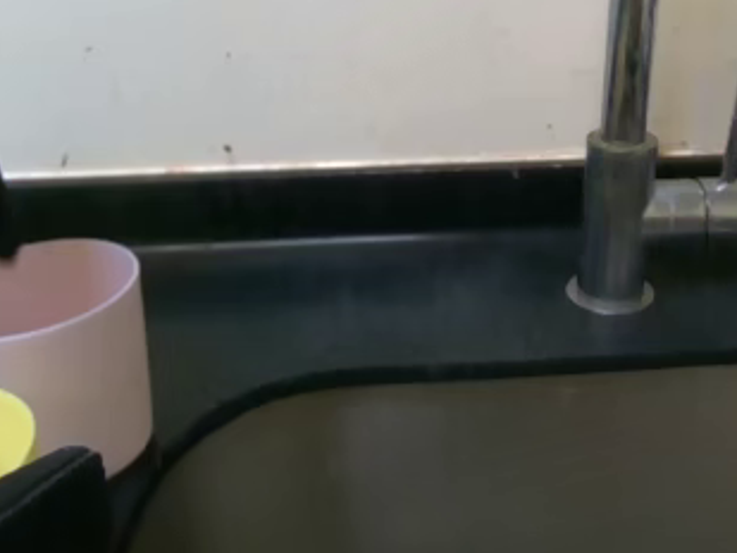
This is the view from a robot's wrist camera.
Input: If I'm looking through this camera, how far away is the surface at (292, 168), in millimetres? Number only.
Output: 495
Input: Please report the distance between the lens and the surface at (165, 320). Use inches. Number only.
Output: 17.4
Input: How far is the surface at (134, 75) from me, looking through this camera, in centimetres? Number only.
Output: 47.6
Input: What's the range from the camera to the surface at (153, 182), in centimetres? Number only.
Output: 49.5
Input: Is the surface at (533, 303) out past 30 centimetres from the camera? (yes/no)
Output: Yes.
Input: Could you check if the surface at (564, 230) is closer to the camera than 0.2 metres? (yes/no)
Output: No.
